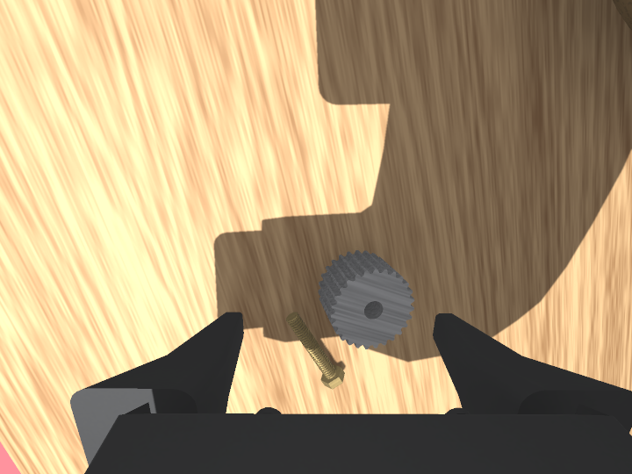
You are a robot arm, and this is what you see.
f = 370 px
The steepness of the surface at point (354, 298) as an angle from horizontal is 0°.
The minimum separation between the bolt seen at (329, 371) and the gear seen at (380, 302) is 0.009m.
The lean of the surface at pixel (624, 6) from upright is 26°.
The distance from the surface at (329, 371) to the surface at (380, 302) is 0.045m.
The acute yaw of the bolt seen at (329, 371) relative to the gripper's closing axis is 60°.
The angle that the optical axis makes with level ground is 70°.
